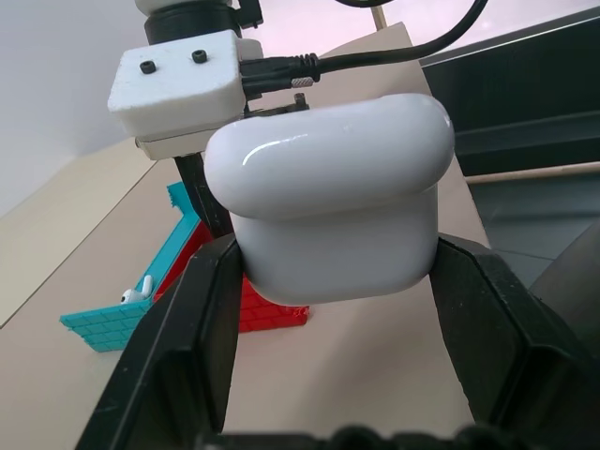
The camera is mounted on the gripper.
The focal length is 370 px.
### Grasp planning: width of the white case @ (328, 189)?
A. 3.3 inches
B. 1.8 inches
B

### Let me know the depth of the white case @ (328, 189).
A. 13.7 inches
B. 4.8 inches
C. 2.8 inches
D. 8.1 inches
C

